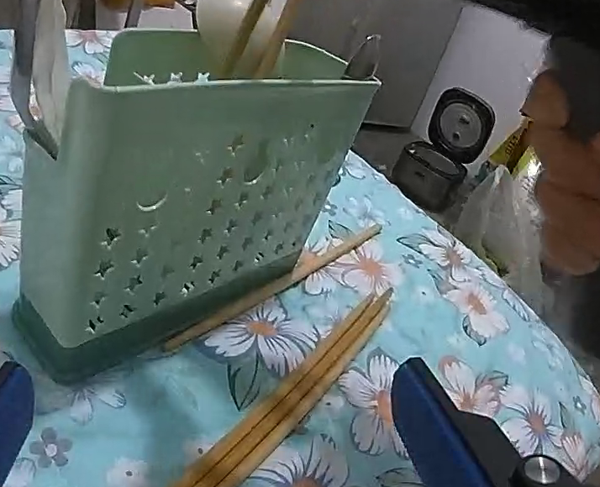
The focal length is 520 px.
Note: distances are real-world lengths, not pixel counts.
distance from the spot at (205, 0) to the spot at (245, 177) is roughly 9.7 cm
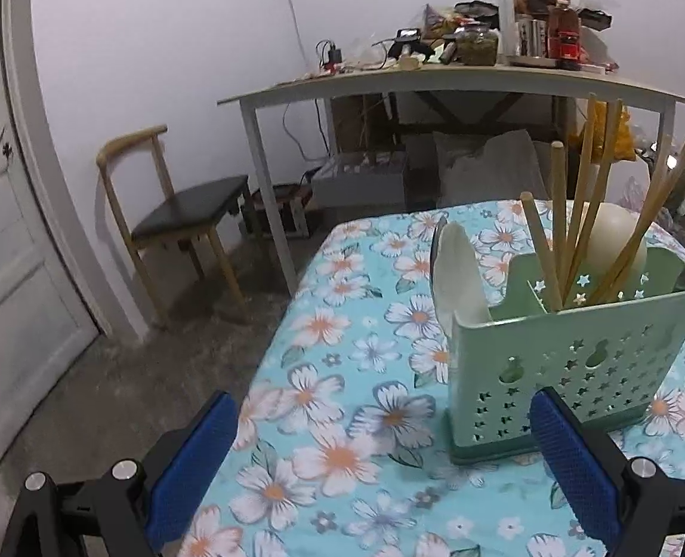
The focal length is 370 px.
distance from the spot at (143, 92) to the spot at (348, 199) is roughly 93.1 cm
